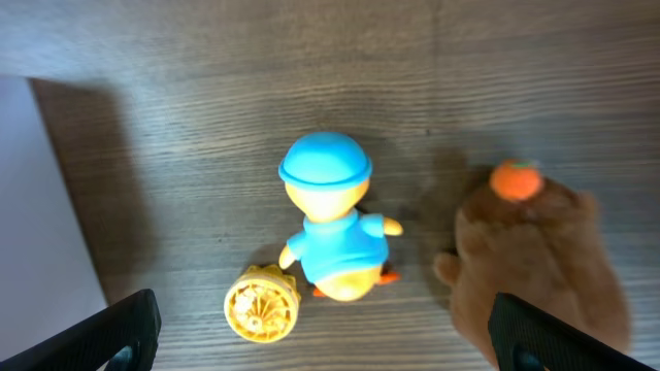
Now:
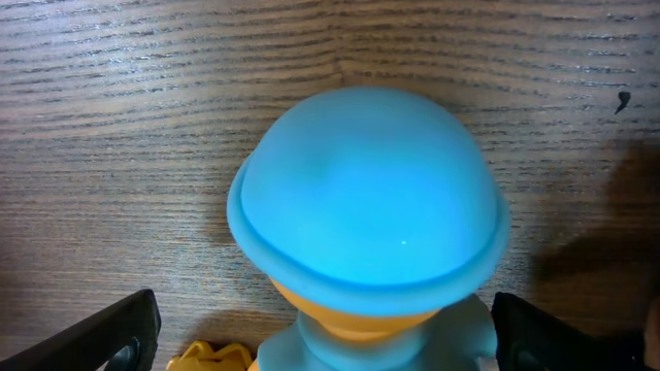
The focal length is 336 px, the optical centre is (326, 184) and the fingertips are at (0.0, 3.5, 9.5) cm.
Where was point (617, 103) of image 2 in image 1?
[426, 134]
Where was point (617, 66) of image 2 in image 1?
[423, 120]
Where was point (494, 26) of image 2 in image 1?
[376, 108]
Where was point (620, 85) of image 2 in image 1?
[425, 127]
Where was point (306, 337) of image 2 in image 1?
[306, 225]
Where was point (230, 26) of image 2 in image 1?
[276, 111]
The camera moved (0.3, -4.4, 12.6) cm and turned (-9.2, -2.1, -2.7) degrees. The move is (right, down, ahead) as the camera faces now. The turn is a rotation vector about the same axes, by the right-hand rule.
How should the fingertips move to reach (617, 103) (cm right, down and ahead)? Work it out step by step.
Match in image 1: (426, 134)
Lens distortion: small
Without the rotation = (426, 134) rotated by (9.2, 2.1, 2.7) degrees = (447, 81)
Shift in x = 447 - 617 = -170 px
Pixels from centre = 447 - 326 = 121 px
Depth = (focal length * move right - pixels from centre * move ahead) / shift = (336 * 0.3 - 121 * 12.6) / (-170) = (100.8 - 1524.6) / (-170) = -1423.8 / (-170) = 8.4 cm
Right of the camera = (x - centre x) * depth / focal length = (617 - 326) * 8.4 / 336 = 7.3 cm
Down from the camera = (y - centre y) * depth / focal length = (103 - 184) * 8.4 / 336 = -2.0 cm
From the fingertips = (right, down, depth) - fingertips = (7.3, -2.0, 8.4) - (0.0, 3.5, 9.5) = (7.3, -5.5, -1.1) cm
Between the fingers? no
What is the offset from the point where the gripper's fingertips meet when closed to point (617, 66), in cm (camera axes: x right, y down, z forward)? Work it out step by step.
Match in image 1: (423, 120)
Lens distortion: small
Without the rotation = (423, 120) rotated by (9.2, 2.1, 2.7) degrees = (446, 66)
Shift in x = 446 - 617 = -171 px
Pixels from centre = 446 - 326 = 120 px
Depth = (focal length * move right - pixels from centre * move ahead) / shift = (336 * 0.3 - 120 * 12.6) / (-171) = (100.8 - 1512) / (-171) = -1411.2 / (-171) = 8.3 cm
Right of the camera = (x - centre x) * depth / focal length = (617 - 326) * 8.3 / 336 = 7.2 cm
Down from the camera = (y - centre y) * depth / focal length = (66 - 184) * 8.3 / 336 = -2.9 cm
From the fingertips = (right, down, depth) - fingertips = (7.2, -2.9, 8.3) - (0.0, 3.5, 9.5) = (7.2, -6.4, -1.2) cm
Between the fingers? no
